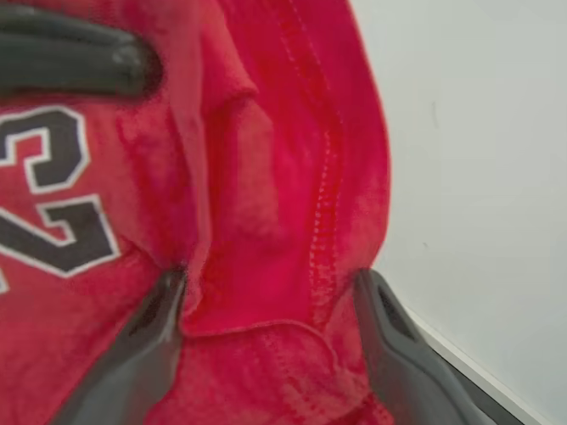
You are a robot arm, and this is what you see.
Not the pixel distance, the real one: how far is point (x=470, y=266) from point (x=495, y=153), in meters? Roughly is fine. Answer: Approximately 0.17 m.
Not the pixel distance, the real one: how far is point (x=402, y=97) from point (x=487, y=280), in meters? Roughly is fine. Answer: Approximately 0.29 m.
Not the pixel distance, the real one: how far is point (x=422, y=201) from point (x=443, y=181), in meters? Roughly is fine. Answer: Approximately 0.05 m.
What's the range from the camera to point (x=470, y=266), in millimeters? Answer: Approximately 602 mm.
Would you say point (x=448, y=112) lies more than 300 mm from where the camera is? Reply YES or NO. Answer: YES.
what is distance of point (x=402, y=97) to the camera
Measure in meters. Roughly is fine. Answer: Approximately 0.61 m.
